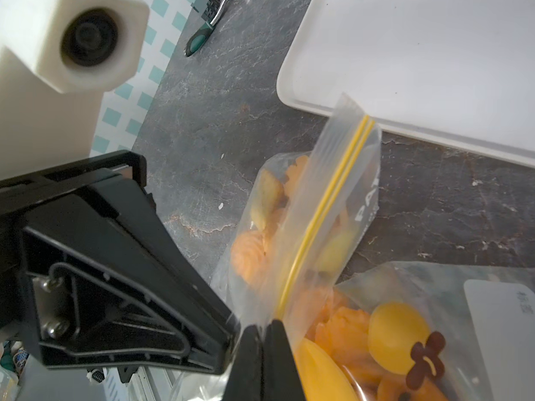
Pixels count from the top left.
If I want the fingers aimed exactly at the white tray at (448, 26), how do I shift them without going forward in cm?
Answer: The offset is 12.8 cm right and 9.0 cm up.
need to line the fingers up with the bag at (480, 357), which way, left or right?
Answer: right
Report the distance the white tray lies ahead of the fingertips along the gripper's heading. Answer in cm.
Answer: The white tray: 16.1 cm.
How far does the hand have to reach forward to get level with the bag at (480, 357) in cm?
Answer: 1.3 cm in the pointing direction.
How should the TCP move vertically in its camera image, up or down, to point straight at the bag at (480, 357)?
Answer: Down from the camera's view.
